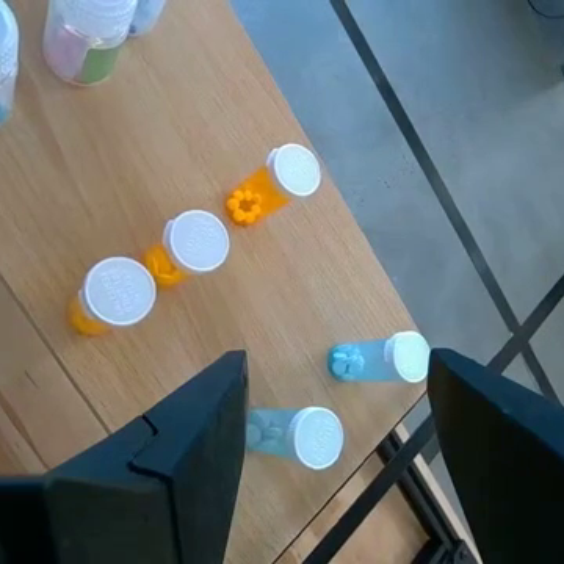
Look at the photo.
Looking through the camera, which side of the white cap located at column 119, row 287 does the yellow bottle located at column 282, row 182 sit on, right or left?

Right.

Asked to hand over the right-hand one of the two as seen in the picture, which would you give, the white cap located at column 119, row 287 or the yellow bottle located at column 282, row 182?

The yellow bottle.

